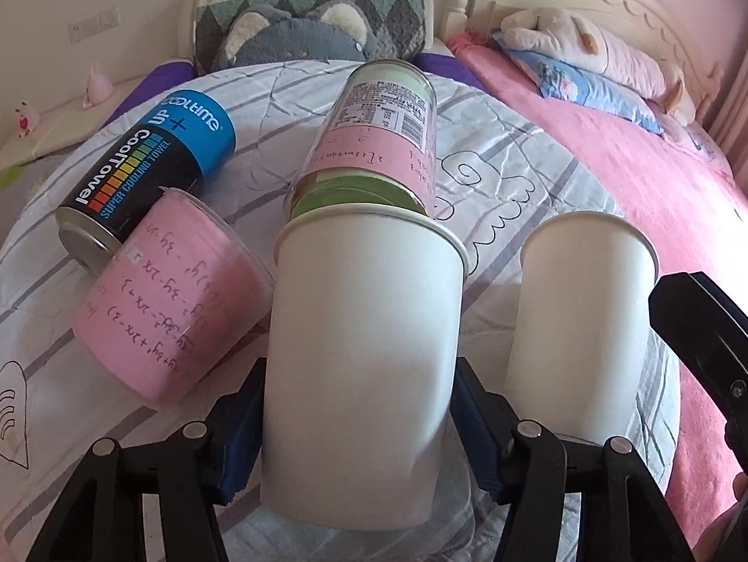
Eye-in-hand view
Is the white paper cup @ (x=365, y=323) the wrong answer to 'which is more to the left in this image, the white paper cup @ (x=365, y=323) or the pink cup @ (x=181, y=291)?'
yes
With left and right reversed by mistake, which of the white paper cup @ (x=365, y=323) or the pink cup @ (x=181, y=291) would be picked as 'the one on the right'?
the pink cup
